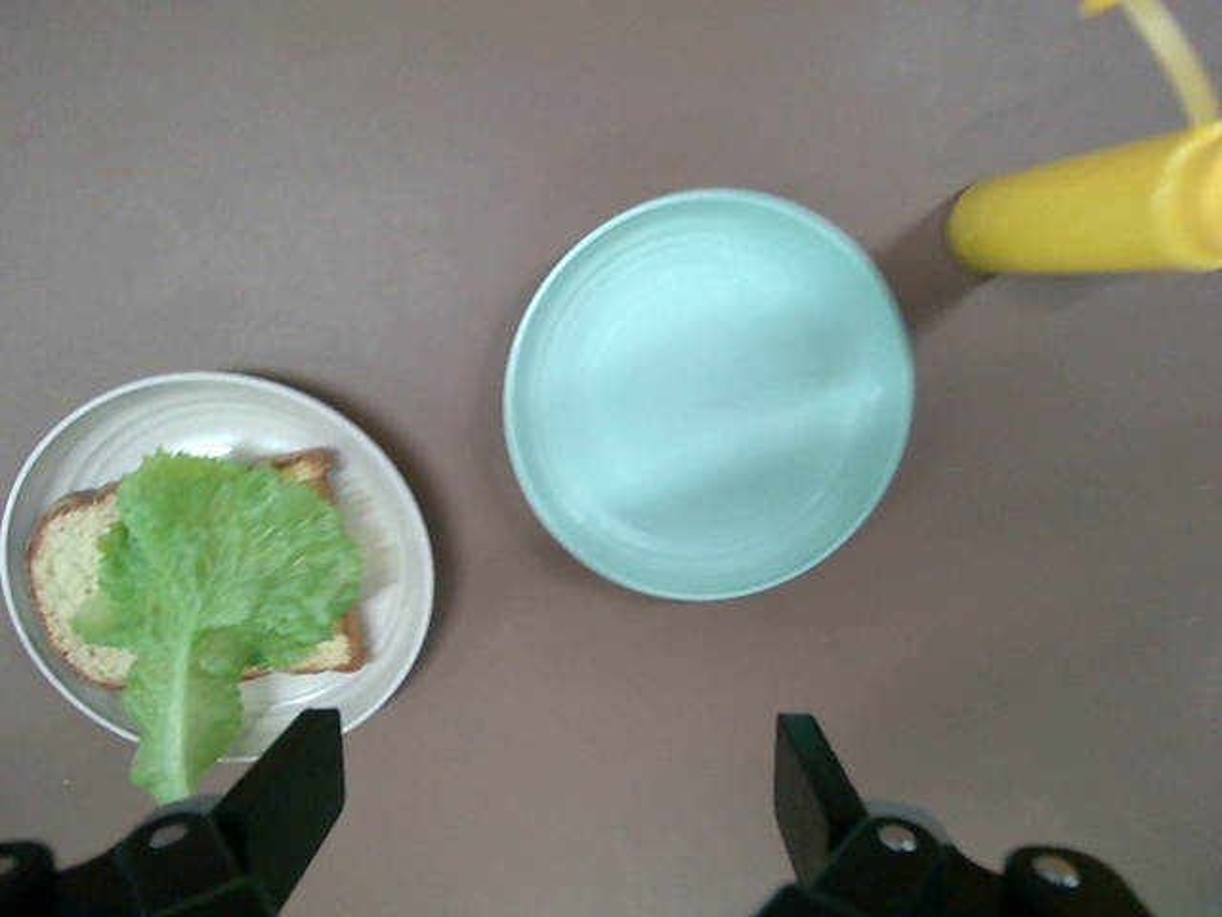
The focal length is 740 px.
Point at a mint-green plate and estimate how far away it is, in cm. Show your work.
Pixel: (711, 373)
Edge pixels: (708, 190), (708, 598)
Span in pixels = 598 − 190 = 408 px
Physical span ≈ 20.0 cm
Distance from the camera = focal length × physical span ÷ span in pixels = 740 × 20.0 ÷ 408 = 36.3 cm
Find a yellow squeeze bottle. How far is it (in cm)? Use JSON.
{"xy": [1131, 205], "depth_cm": 25.4}
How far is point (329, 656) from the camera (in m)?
0.375
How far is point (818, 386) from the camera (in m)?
0.383
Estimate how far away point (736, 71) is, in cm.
35.1
